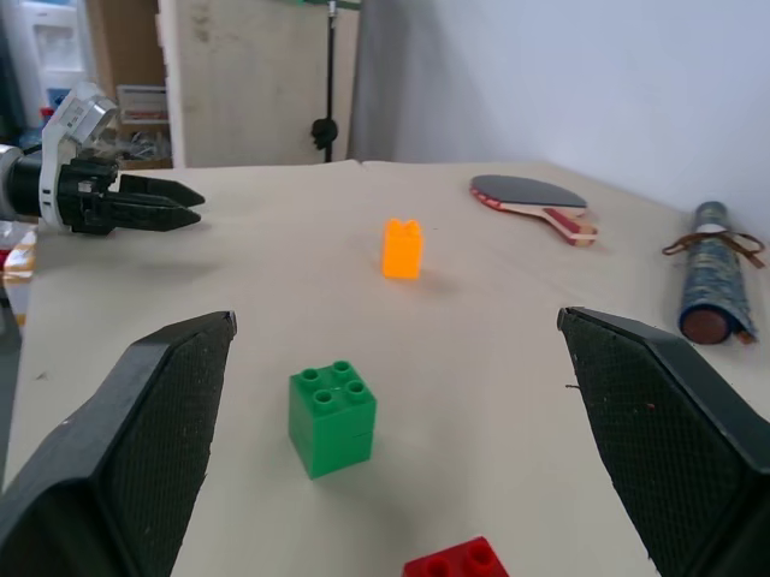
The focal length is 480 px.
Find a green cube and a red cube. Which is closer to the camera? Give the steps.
Green cube: pixel (333, 418), depth ≈ 20.8 cm
Red cube: pixel (458, 560), depth ≈ 15.2 cm
Compare the depths: 15.2 < 20.8
Answer: red cube
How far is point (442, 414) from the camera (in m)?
0.27
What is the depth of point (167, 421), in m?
0.07
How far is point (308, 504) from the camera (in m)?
0.21
